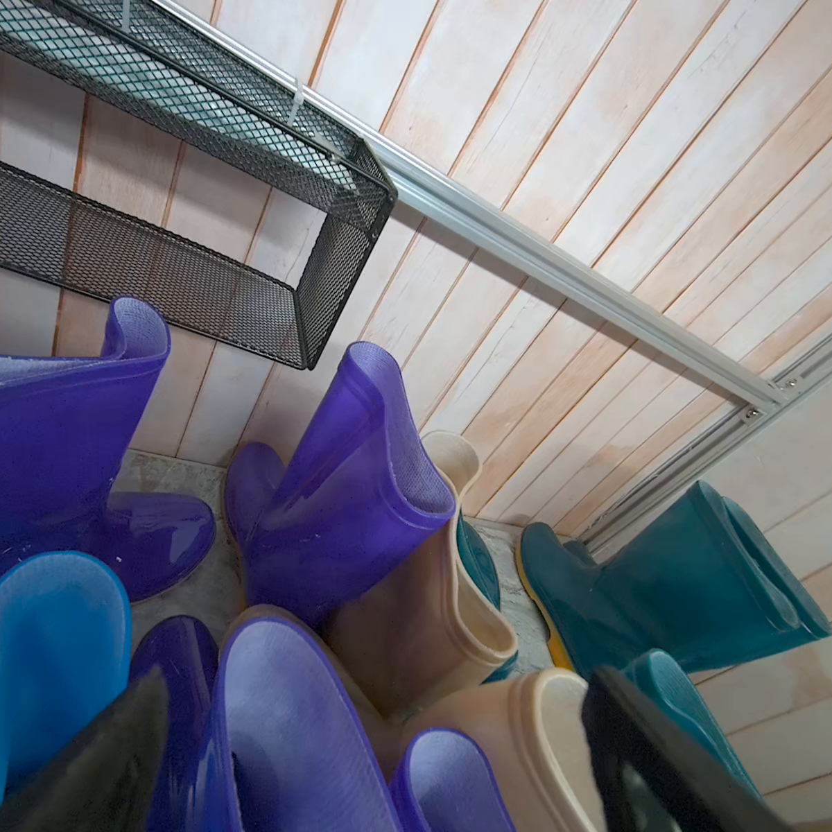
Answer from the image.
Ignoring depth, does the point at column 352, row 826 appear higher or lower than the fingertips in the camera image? lower
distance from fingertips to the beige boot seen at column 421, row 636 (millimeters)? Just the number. 217
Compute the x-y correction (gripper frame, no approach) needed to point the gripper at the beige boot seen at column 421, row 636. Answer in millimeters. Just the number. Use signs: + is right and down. 29, 159
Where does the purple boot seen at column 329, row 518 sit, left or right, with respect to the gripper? left
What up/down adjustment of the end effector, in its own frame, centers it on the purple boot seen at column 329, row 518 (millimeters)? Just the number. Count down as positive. 117
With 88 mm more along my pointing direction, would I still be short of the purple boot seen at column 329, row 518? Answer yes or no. yes
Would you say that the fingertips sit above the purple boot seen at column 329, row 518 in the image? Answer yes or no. no
